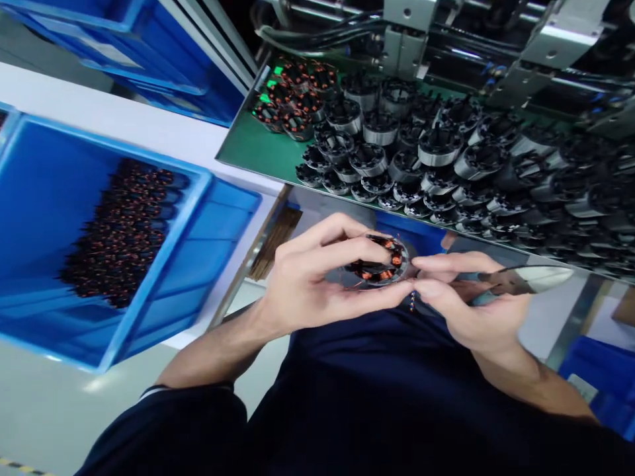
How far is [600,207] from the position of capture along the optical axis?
6.55 inches

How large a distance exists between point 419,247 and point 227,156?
1026 mm

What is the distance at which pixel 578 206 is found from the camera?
0.600ft

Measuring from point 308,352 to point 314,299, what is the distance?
30.2 cm

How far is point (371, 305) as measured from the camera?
15.0 centimetres

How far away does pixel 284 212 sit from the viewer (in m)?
0.828

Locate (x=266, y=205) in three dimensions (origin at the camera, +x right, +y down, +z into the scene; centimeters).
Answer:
(-11.3, -10.3, 54.0)

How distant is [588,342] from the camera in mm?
333

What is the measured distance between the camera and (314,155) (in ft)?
1.085

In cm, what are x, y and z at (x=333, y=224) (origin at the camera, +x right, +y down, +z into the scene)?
(1.3, -1.4, 16.3)

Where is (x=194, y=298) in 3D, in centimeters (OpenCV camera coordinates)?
(-26.5, 18.1, 54.2)

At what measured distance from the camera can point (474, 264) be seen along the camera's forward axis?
12.2 cm

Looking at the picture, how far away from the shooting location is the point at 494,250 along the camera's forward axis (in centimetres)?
37.7

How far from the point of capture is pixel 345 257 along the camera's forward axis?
0.142 metres
